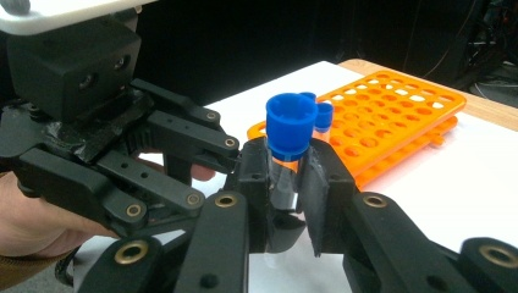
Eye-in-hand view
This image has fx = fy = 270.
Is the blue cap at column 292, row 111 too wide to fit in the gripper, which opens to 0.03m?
No.
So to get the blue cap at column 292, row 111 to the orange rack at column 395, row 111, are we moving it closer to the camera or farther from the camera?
Farther.
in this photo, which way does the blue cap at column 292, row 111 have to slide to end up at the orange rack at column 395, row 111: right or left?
Right.
